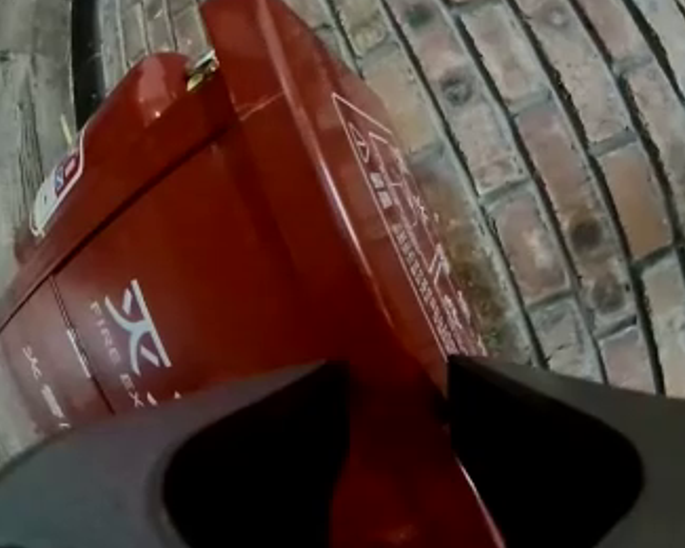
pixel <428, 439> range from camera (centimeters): 11.7
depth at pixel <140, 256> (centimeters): 13.6
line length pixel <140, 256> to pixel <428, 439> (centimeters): 14.3
